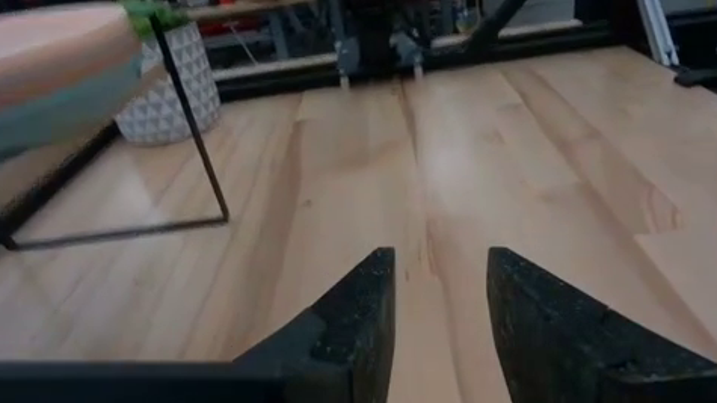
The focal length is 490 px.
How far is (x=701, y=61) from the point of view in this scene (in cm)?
71.9

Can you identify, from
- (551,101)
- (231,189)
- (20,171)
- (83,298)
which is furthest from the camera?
(551,101)

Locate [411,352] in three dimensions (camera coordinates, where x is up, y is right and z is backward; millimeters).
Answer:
(-88, 31, -284)

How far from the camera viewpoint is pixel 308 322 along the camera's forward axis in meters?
0.07

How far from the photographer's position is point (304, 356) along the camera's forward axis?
2.45 inches

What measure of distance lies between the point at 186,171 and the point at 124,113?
0.15m

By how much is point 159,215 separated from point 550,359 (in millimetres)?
460

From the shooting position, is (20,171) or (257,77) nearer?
(20,171)

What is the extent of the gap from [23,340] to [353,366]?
1.255 ft

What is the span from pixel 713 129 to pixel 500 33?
1.347ft

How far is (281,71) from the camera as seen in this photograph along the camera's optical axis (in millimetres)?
786

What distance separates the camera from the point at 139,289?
15.16 inches

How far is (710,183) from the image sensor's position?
36.7 centimetres

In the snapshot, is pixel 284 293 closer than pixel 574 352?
No

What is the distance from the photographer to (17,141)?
23.1cm

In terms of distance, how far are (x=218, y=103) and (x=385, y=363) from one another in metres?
0.66

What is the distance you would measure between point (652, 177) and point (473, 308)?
0.705 ft

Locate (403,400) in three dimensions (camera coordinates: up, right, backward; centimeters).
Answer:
(-10.5, 2.4, -25.8)

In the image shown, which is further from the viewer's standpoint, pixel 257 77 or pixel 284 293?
pixel 257 77

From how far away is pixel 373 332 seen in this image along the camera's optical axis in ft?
0.24

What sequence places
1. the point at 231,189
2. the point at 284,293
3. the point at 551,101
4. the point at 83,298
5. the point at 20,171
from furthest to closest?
the point at 551,101 → the point at 231,189 → the point at 83,298 → the point at 284,293 → the point at 20,171

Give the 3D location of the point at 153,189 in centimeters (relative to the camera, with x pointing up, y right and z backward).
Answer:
(1.3, -21.2, -53.0)

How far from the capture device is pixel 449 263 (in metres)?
0.34
